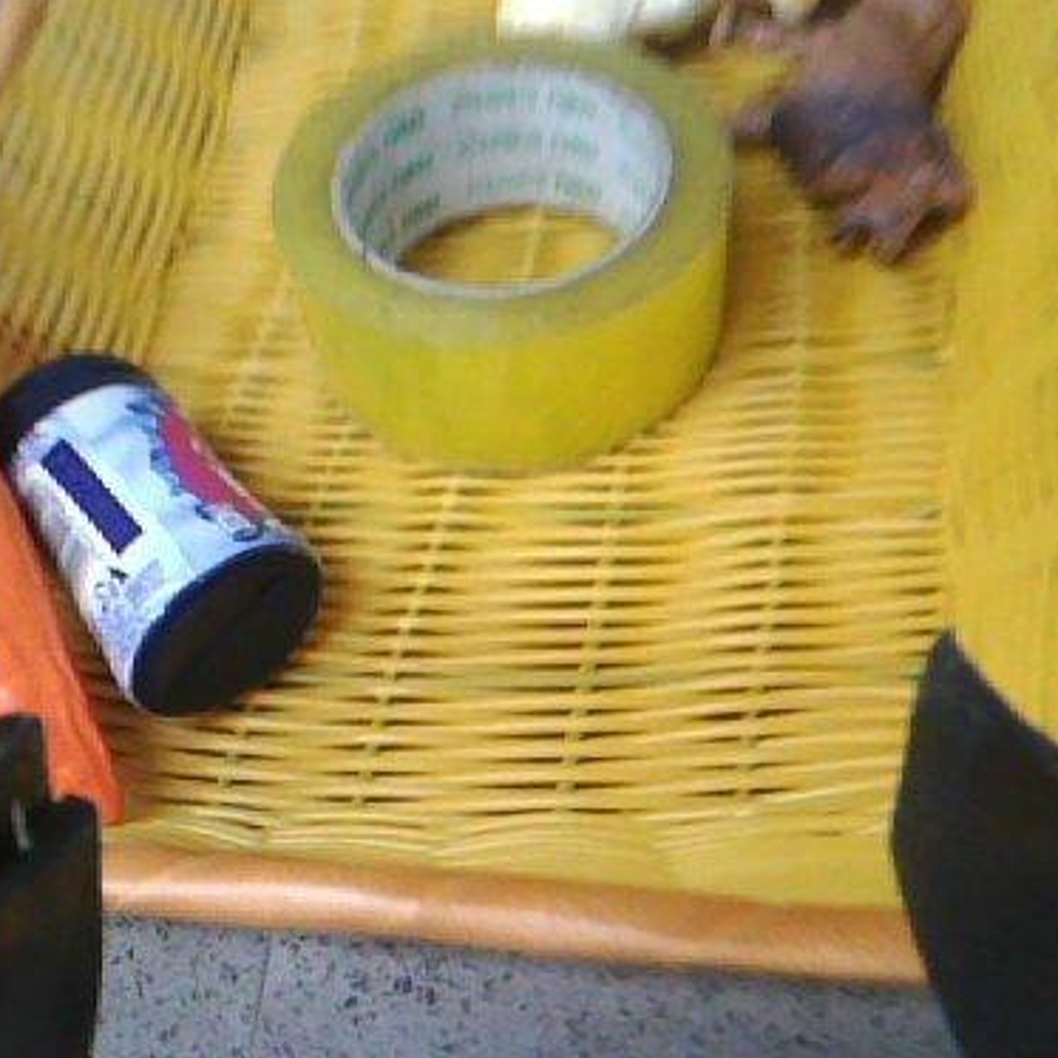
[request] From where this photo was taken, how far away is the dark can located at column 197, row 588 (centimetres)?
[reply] 27.6 centimetres.
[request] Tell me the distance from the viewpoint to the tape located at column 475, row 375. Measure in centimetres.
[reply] 30.9 centimetres.
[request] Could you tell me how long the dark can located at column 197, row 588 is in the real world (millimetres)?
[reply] 86 millimetres.
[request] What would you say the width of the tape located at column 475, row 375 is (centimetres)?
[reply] 10.2 centimetres.
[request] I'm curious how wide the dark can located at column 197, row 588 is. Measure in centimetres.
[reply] 4.0 centimetres.
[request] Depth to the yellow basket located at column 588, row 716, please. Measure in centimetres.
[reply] 29.6 centimetres.
